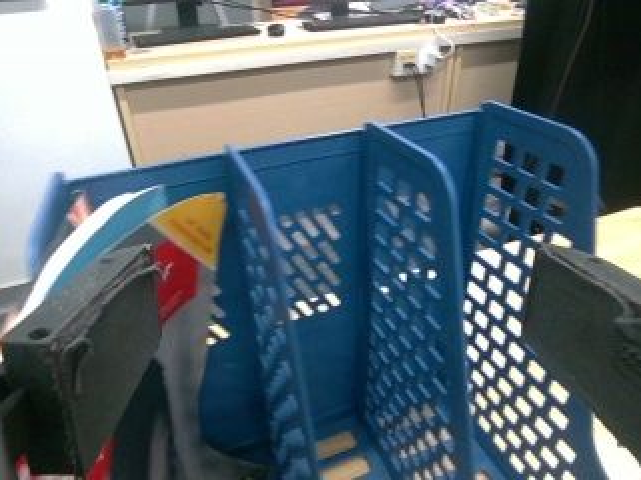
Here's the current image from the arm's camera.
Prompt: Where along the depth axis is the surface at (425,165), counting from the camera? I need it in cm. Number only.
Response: 20.6

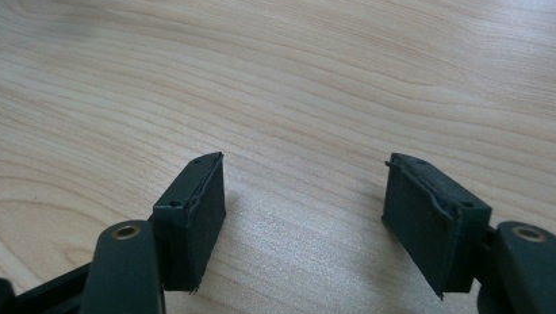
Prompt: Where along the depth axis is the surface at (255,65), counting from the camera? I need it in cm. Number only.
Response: 14.5

